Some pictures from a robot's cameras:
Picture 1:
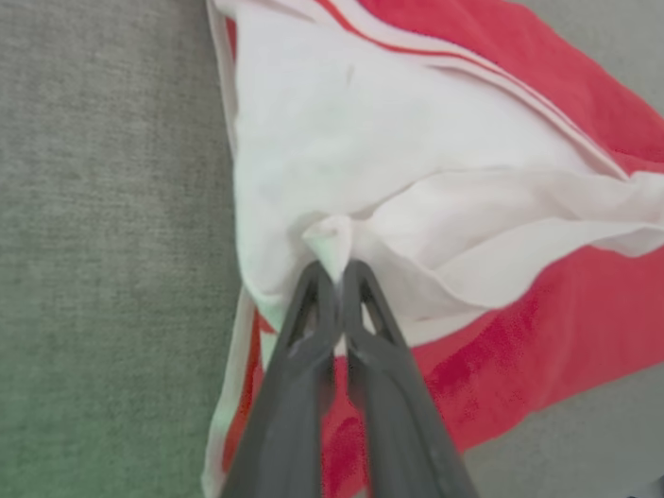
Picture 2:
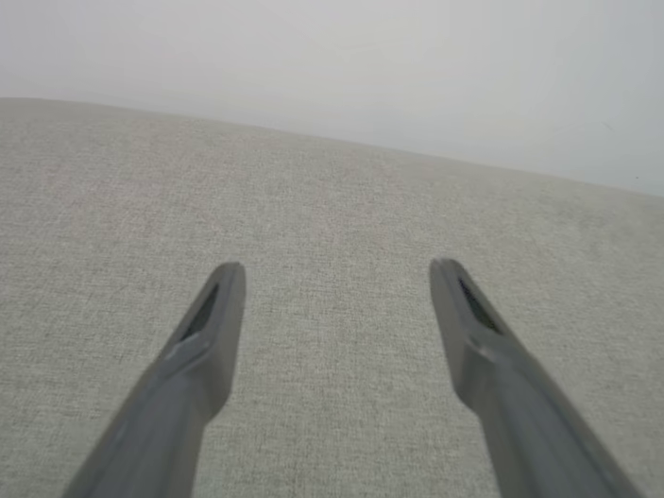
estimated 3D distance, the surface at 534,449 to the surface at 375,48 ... 562 mm
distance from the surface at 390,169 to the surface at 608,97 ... 406 mm
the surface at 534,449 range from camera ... 66 mm
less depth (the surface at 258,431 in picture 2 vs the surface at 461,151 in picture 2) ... the surface at 258,431 in picture 2
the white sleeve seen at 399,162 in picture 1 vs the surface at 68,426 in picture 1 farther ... the white sleeve seen at 399,162 in picture 1
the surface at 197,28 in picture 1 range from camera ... 119 mm
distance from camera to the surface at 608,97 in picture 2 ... 607 mm
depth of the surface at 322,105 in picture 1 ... 111 mm
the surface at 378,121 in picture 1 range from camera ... 118 mm
